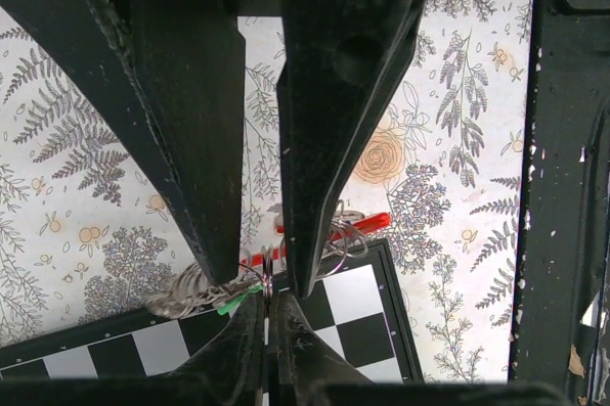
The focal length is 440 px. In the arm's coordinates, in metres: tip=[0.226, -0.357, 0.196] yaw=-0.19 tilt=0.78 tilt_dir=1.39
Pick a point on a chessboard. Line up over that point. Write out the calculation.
Chessboard: pixel (137, 345)
Where the gripper would land: (280, 251)
Gap right in the image: about -0.104 m
Gap up in the image: about -0.068 m
Image right, in the arm's axes = (cos(yaw), sin(yaw)) = (cos(-0.19), sin(-0.19)) = (0.982, -0.189)
Image up, in the arm's axes = (-sin(yaw), cos(yaw)) = (0.189, 0.982)
Move = gap right * image right + gap up * image up = -0.104 * (0.982, -0.189) + (-0.068) * (0.189, 0.982) = (-0.115, -0.047) m
Goal = tip + move = (0.226, -0.357) + (-0.115, -0.047) = (0.111, -0.404) m
Length of the move = sqrt((-0.115)^2 + (-0.047)^2) = 0.124 m
Lined up before the move (within 0.02 m)? 0.124 >= 0.02, so no
